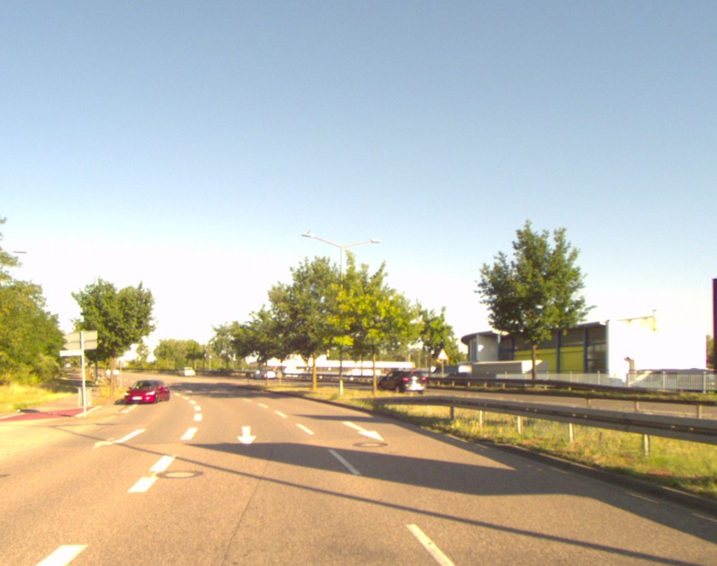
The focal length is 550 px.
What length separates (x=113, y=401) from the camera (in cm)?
3320

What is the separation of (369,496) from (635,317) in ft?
166

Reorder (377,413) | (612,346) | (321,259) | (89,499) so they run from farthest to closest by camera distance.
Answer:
(612,346)
(321,259)
(377,413)
(89,499)

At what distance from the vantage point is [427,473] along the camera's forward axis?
29.9ft

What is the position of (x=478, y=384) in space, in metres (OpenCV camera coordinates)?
(7.98, 7.08, 38.18)

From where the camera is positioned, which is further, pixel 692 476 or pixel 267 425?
pixel 267 425

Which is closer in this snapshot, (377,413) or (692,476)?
(692,476)

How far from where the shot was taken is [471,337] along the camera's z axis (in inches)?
2476

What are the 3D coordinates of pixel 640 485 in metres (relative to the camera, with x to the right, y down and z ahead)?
(3.76, 2.75, 7.55)

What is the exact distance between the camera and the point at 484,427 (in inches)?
566

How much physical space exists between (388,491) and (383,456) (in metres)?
3.14

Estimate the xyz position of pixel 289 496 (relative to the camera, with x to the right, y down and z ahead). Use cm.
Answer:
(-101, 307, 751)

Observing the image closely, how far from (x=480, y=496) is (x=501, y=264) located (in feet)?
89.9

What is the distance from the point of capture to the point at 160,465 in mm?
9970

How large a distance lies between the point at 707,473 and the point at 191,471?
26.3ft

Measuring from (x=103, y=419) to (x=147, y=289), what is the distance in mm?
18174

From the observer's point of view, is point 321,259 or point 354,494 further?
point 321,259

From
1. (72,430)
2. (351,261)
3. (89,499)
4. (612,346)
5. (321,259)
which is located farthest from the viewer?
(612,346)

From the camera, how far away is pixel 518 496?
24.2 feet

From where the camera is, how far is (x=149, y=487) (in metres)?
8.02

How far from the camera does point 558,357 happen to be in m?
52.7

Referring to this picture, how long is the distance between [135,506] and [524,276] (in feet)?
96.6

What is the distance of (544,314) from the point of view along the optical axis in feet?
109
